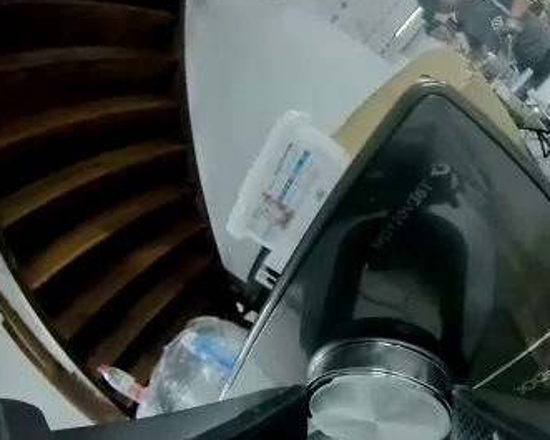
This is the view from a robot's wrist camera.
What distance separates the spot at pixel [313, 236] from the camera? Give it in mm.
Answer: 81
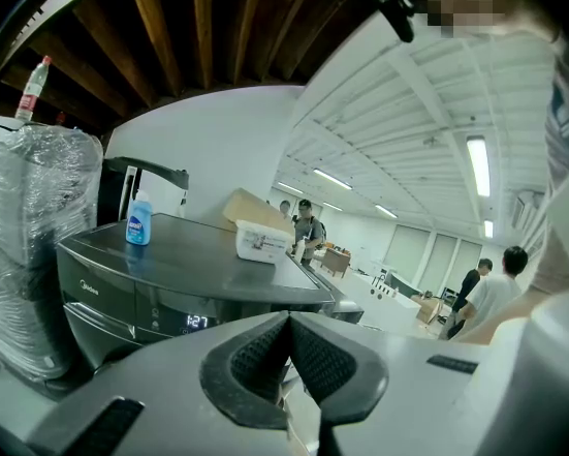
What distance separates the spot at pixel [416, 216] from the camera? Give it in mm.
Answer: 3796
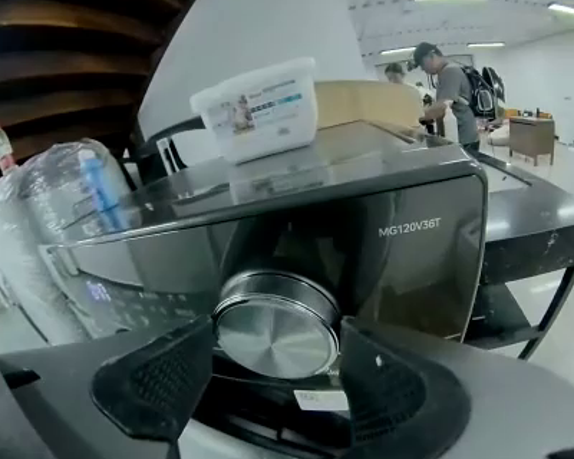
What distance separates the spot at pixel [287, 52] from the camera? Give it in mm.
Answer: 1125
